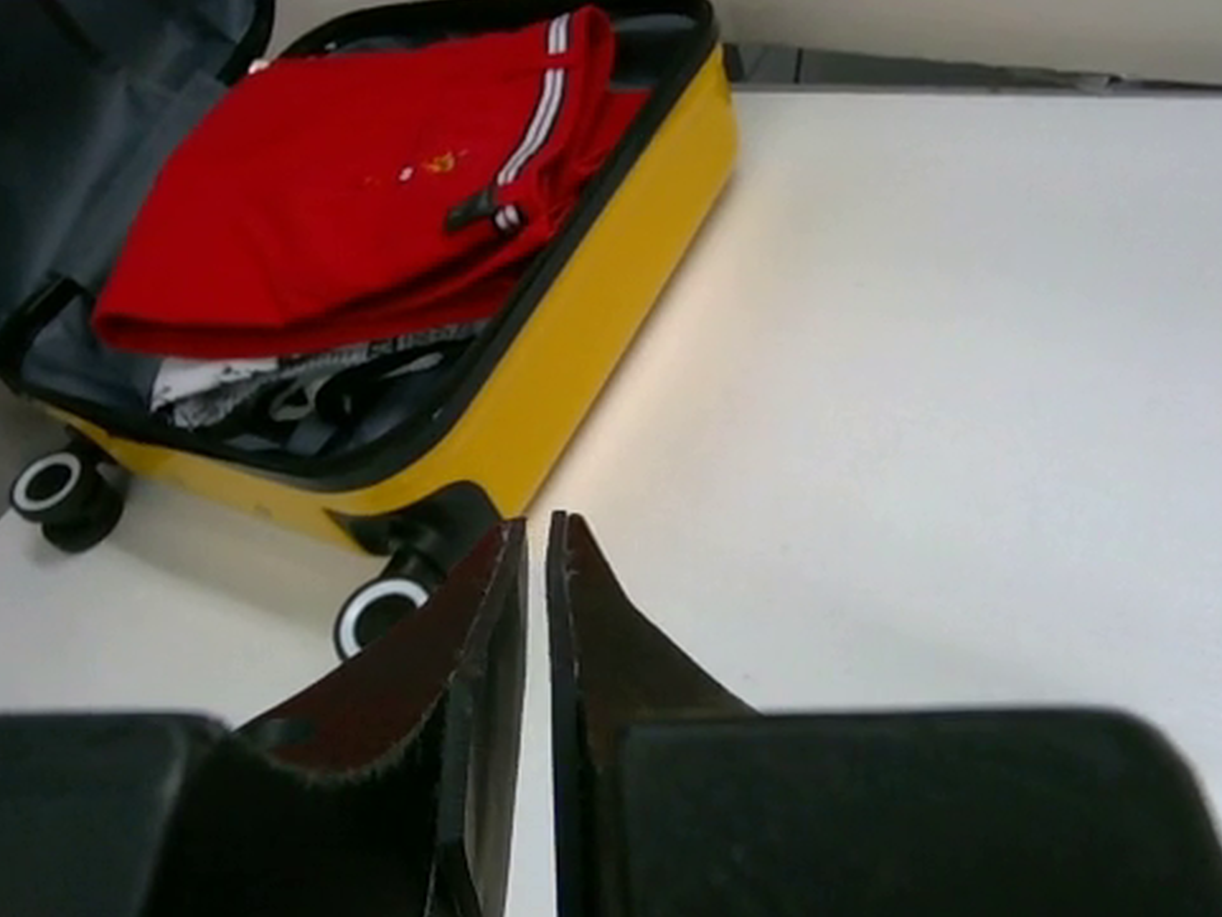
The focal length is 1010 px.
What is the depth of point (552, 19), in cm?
71.1
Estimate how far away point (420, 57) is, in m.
0.687
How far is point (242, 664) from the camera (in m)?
0.555
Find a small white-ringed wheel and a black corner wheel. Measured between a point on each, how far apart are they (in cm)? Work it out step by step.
Small white-ringed wheel: at (384, 600), depth ≈ 47.9 cm
Black corner wheel: at (64, 494), depth ≈ 64.6 cm
Gap in the image plane ≈ 24.2 cm
Depth gap = 64.6 - 47.9 = 16.7 cm
Straight-line distance = sqrt(gap in the image plane^2 + depth gap^2) = sqrt(24.2^2 + 16.7^2) = 29.4 cm
